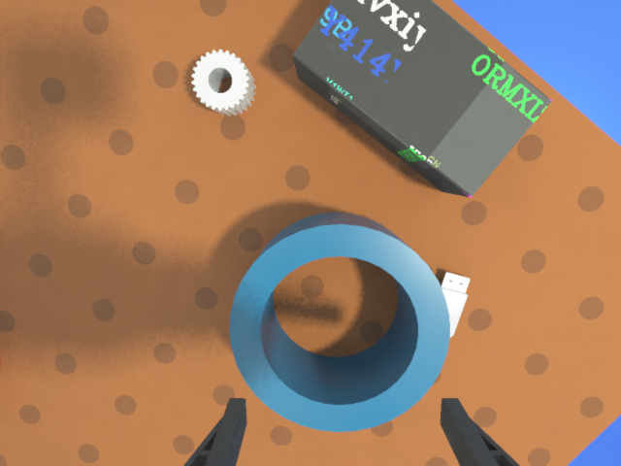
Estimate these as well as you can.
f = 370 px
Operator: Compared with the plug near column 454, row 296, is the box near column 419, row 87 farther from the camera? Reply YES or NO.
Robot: NO
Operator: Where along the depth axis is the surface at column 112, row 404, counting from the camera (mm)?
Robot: 243 mm
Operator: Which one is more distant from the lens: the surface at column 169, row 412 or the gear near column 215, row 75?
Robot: The surface at column 169, row 412
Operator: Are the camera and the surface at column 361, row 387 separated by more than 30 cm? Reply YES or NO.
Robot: NO
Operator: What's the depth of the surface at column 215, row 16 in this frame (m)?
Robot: 0.201 m
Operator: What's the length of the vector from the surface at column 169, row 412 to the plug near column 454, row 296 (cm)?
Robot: 19.5 cm
